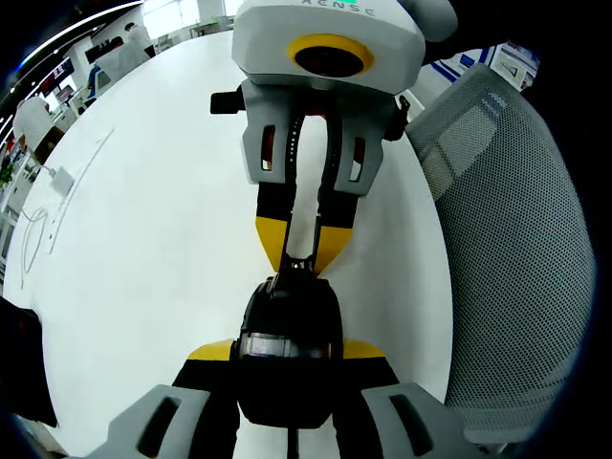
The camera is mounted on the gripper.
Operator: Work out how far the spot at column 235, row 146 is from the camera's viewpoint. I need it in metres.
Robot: 0.217
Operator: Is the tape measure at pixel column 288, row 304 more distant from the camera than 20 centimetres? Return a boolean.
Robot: false
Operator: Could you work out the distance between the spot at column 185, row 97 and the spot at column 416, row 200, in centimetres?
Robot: 43.8
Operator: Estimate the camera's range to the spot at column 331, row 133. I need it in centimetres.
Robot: 11.0
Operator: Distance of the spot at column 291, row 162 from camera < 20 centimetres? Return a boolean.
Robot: true
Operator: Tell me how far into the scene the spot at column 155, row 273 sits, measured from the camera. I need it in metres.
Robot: 0.155
